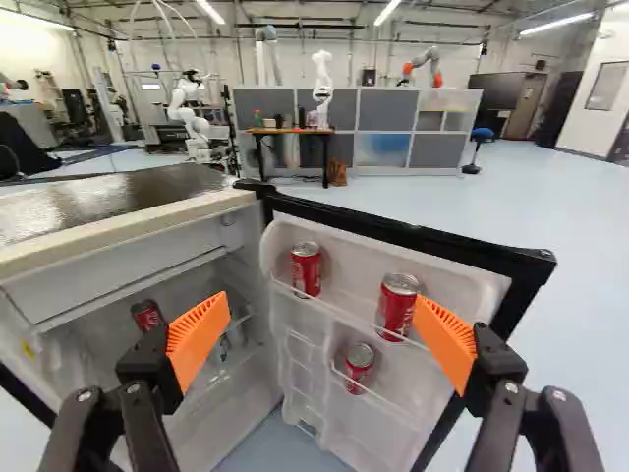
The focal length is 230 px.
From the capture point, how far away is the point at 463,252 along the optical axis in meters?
0.311

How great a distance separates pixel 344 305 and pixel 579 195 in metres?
4.395

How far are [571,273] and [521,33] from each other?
885.0cm

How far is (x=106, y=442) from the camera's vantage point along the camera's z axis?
0.097 metres

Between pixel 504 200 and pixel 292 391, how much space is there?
3.345m

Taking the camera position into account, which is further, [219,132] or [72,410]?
[219,132]

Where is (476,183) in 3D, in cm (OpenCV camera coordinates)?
(229.3, -93.4, 350.5)

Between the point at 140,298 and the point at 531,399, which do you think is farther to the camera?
the point at 140,298

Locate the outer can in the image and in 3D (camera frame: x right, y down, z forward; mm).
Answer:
(397, 306), at (111, 91, 352)

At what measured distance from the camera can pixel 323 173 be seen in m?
3.289

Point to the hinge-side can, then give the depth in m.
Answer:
[305,268], 0.424 m

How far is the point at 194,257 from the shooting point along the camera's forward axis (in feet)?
1.721

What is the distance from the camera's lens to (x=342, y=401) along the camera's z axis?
56.6 cm

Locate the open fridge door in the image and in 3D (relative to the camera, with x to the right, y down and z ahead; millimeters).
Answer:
[393, 233], at (106, -18, 356)

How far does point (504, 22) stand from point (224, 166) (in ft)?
30.981

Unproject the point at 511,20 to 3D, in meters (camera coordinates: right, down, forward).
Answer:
(5.491, -6.581, 6.512)

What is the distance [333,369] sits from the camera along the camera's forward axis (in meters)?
0.503

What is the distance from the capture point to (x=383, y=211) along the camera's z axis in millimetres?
2537

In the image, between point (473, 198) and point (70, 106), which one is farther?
point (70, 106)

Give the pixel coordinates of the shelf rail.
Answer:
[333, 310]

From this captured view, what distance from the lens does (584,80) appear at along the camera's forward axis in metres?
5.606
